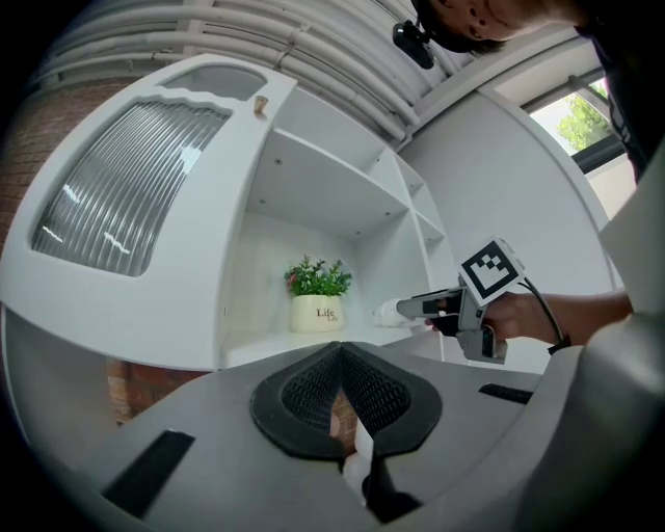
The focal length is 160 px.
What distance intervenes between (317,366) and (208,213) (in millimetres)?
140

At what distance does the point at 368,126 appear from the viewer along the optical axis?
36.66 inches

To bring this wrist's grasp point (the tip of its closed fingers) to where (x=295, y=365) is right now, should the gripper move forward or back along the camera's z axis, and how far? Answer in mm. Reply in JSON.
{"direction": "back", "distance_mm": 38}

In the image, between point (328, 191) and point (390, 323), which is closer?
point (390, 323)

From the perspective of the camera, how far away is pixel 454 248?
83.1 cm

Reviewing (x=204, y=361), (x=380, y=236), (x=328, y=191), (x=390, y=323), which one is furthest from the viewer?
(x=380, y=236)

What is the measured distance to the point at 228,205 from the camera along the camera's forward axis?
11.8cm

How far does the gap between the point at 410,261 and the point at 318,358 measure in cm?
37.4

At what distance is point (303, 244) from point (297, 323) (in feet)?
0.771

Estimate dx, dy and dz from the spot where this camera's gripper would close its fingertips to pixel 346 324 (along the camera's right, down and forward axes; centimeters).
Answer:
(2.3, 12.9, 34.6)

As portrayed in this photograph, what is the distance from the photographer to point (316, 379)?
76 millimetres

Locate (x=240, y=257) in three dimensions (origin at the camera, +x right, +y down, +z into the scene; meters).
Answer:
(-0.227, -0.017, 0.340)

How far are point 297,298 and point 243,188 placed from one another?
9.67 inches

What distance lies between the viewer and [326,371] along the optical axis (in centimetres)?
8.6

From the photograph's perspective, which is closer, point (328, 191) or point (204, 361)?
point (204, 361)

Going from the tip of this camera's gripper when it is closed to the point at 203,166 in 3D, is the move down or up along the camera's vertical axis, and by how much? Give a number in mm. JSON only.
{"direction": "up", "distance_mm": 147}

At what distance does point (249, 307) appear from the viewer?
1.055 ft

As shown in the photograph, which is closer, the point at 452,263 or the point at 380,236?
the point at 380,236

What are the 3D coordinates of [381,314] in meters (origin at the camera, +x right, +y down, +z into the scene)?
(0.090, 0.099, 0.297)

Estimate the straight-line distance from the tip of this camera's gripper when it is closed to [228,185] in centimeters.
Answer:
16.8

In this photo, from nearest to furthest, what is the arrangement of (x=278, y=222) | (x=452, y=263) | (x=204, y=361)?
1. (x=204, y=361)
2. (x=278, y=222)
3. (x=452, y=263)

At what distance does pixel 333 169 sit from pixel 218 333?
1.045ft

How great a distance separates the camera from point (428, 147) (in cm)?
100.5

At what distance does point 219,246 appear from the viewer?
0.106 metres

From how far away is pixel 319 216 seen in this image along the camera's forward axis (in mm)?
435

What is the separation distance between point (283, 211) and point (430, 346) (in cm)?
50.8

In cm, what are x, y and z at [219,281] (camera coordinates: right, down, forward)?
(-8.6, 1.2, 10.0)
